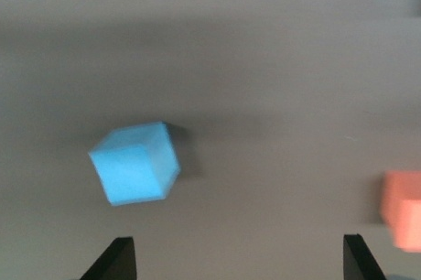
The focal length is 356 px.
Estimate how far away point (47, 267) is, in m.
0.489
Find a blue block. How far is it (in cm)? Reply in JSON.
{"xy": [135, 163], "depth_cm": 34.4}
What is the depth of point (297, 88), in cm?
37.6
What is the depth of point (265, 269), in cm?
46.7
